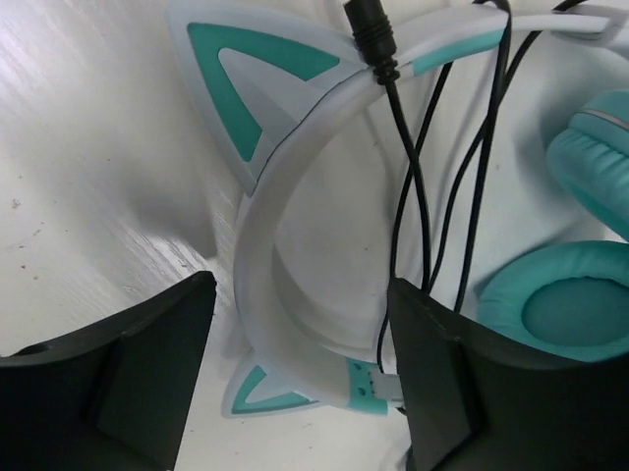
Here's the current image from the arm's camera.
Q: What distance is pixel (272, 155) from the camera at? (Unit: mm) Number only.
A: 107
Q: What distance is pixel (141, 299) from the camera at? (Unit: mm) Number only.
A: 158
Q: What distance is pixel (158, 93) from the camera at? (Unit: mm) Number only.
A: 117
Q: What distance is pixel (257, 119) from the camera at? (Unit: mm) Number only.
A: 102
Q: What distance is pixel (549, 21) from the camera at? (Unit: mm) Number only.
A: 110
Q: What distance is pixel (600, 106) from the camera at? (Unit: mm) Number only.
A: 127
